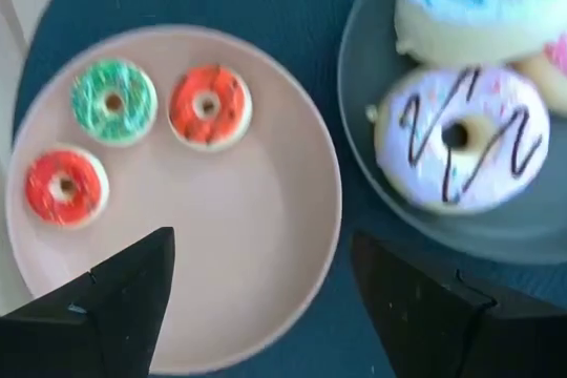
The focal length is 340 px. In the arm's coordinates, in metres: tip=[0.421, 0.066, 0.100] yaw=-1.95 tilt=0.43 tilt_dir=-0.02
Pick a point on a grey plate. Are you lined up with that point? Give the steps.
Grey plate: at (533, 226)
Going straight down, the gripper lands at: (282, 226)
Error right in the picture ~ 0.142 m
Error up in the picture ~ 0.002 m
Picture right, in the arm's axes = (cos(yaw), sin(yaw)) = (cos(-1.95), sin(-1.95)) = (-0.370, -0.929)
Picture up, in the arm's axes = (-sin(yaw), cos(yaw)) = (0.929, -0.370)
Move = error right * picture right + error up * picture up = 0.142 * (-0.370, -0.929) + 0.002 * (0.929, -0.370) = (-0.051, -0.133) m
Goal = tip + move = (0.421, 0.066) + (-0.051, -0.133) = (0.370, -0.067) m
Length of the move = sqrt((-0.051)**2 + (-0.133)**2) = 0.142 m
Lined up (within 0.02 m)? 0.142 >= 0.02, so no
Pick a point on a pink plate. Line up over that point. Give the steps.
Pink plate: at (250, 221)
Going straight down, the gripper lands at: (282, 226)
Error right in the picture ~ -0.019 m
Error up in the picture ~ 0.003 m
Picture right, in the arm's axes = (cos(yaw), sin(yaw)) = (cos(-1.95), sin(-1.95)) = (-0.370, -0.929)
Picture up, in the arm's axes = (-sin(yaw), cos(yaw)) = (0.929, -0.370)
Move = error right * picture right + error up * picture up = -0.019 * (-0.370, -0.929) + 0.003 * (0.929, -0.370) = (0.010, 0.017) m
Goal = tip + move = (0.421, 0.066) + (0.010, 0.017) = (0.431, 0.083) m
Length of the move = sqrt(0.010**2 + 0.017**2) = 0.01972 m
Lined up before the move (within 0.02 m)? 0.01972 < 0.02, so yes
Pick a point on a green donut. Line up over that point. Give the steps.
Green donut: at (113, 100)
Going straight down, the gripper lands at: (282, 226)
Error right in the picture ~ -0.096 m
Error up in the picture ~ 0.075 m
Picture right, in the arm's axes = (cos(yaw), sin(yaw)) = (cos(-1.95), sin(-1.95)) = (-0.370, -0.929)
Picture up, in the arm's axes = (-sin(yaw), cos(yaw)) = (0.929, -0.370)
Move = error right * picture right + error up * picture up = -0.096 * (-0.370, -0.929) + 0.075 * (0.929, -0.370) = (0.105, 0.061) m
Goal = tip + move = (0.421, 0.066) + (0.105, 0.061) = (0.526, 0.127) m
Length of the move = sqrt(0.105**2 + 0.061**2) = 0.121 m
Lined up before the move (within 0.02 m)? 0.121 >= 0.02, so no
